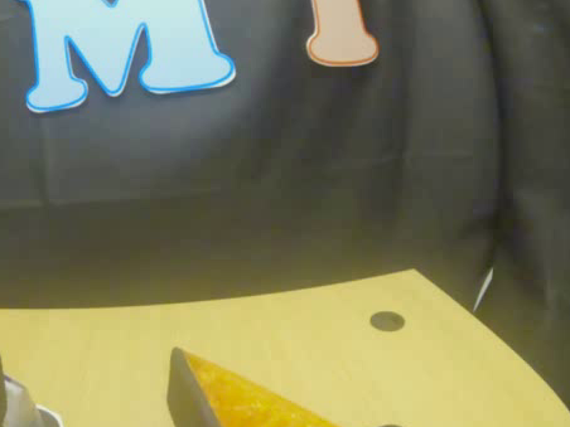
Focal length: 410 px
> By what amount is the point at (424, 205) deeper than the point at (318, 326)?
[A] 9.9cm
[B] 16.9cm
[B] 16.9cm
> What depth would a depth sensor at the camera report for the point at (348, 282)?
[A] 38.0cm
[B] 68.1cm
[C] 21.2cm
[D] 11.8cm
[B] 68.1cm
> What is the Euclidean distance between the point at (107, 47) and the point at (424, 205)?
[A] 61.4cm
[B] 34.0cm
[A] 61.4cm
